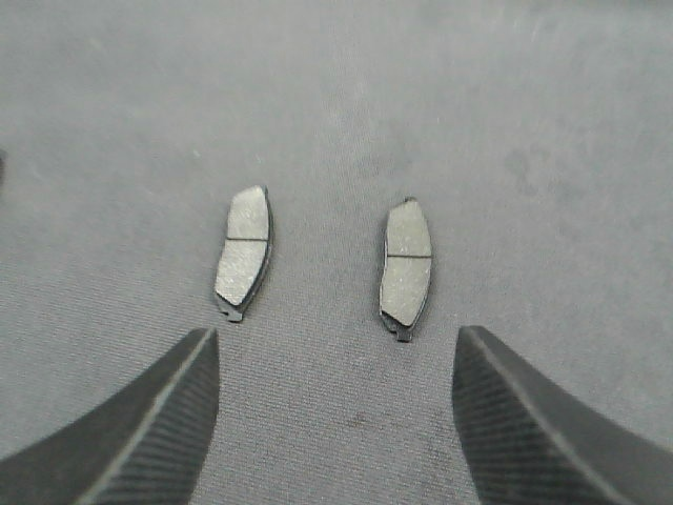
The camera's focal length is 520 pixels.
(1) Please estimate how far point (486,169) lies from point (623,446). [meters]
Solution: Approximately 0.375 meters
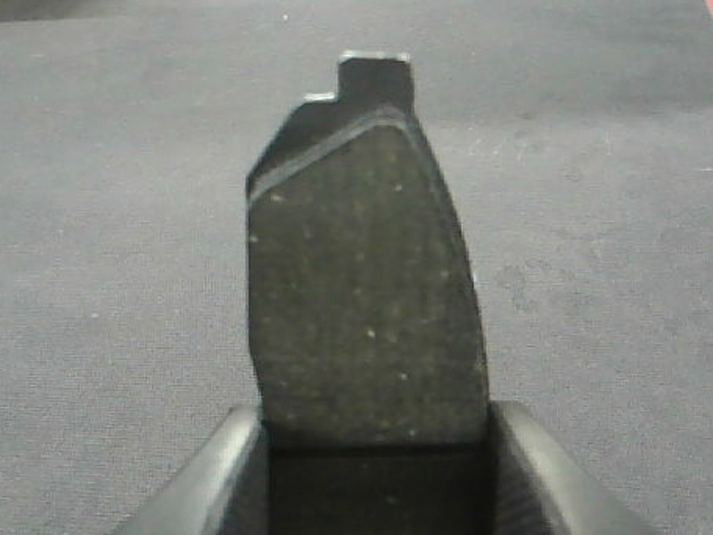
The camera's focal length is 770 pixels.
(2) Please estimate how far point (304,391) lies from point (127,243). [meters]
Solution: Approximately 0.486 meters
